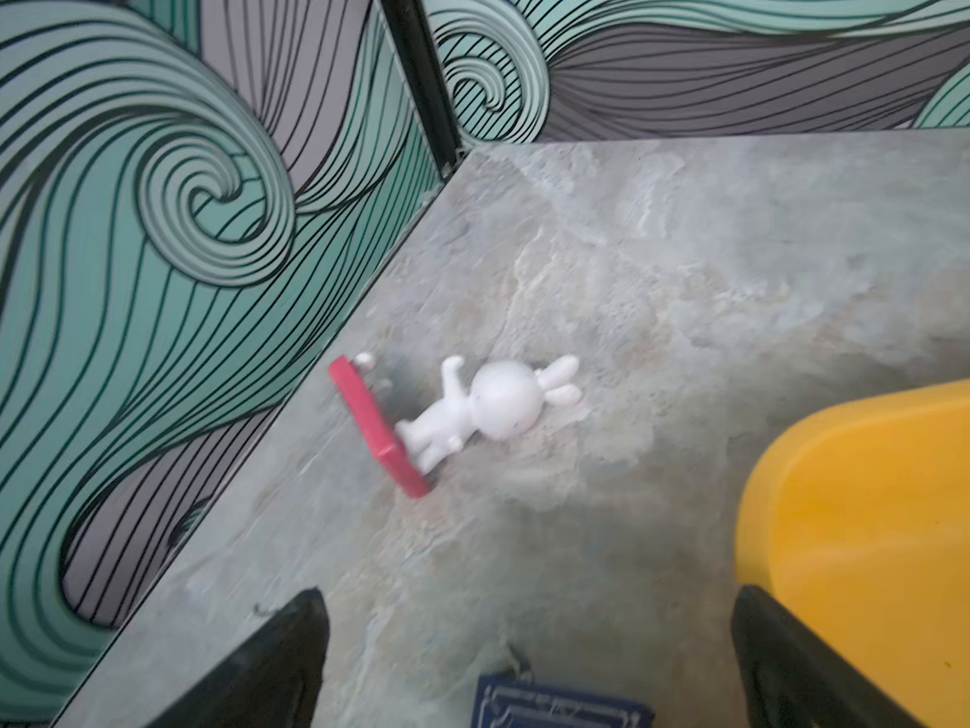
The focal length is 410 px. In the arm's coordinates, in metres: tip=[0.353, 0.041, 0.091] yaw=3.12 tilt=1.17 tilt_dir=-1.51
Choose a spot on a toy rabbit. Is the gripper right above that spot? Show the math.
Toy rabbit: at (495, 409)
Where the gripper would land: (569, 655)
Offset right in the image ≈ -0.027 m
Offset up in the image ≈ 0.092 m
Image right, in the arm's axes = (cos(yaw), sin(yaw)) = (cos(3.12), sin(3.12)) = (-1.000, 0.022)
Image up, in the arm's axes = (-sin(yaw), cos(yaw)) = (-0.022, -1.000)
Move = offset right * image right + offset up * image up = -0.027 * (-1.000, 0.022) + 0.092 * (-0.022, -1.000) = (0.025, -0.093) m
Goal = tip + move = (0.353, 0.041) + (0.025, -0.093) = (0.378, -0.052) m
Distance to move = sqrt(0.025^2 + (-0.093)^2) = 0.096 m
Lined up (within 0.02 m)? 0.096 >= 0.02, so no
